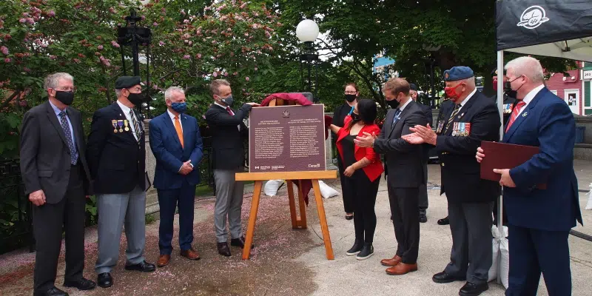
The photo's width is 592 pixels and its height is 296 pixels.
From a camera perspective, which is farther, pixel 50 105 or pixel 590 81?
pixel 590 81

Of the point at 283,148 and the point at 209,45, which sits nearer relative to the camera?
the point at 283,148

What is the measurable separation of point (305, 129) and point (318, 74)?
9.39 m

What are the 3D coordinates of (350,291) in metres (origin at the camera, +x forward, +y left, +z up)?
(3.81, -0.49, -1.30)

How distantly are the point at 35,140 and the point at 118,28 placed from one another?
3356 millimetres

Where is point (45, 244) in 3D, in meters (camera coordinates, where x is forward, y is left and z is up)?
(3.67, 2.18, -0.84)

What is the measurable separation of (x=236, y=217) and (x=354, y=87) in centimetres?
246

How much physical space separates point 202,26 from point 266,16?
1.40m

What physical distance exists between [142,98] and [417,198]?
300 centimetres

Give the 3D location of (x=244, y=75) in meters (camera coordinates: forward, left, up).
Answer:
(8.00, 0.97, 1.37)

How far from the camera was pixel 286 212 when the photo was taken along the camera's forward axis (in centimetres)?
704

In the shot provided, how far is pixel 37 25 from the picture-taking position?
5785 millimetres

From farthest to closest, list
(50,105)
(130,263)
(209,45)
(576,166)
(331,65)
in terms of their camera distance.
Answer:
(331,65) → (576,166) → (209,45) → (130,263) → (50,105)

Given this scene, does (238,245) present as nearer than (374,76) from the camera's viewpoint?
Yes

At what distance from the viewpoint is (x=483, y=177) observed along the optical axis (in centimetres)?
315

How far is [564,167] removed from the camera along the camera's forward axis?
110 inches

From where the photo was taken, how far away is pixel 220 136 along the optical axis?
16.3 ft

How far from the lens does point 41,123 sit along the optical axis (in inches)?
145

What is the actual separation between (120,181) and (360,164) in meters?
2.42

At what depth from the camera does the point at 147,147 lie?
6949 mm

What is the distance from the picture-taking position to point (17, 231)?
5.41m

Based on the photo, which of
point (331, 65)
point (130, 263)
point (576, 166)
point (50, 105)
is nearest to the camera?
point (50, 105)

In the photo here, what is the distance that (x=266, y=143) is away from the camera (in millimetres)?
4703
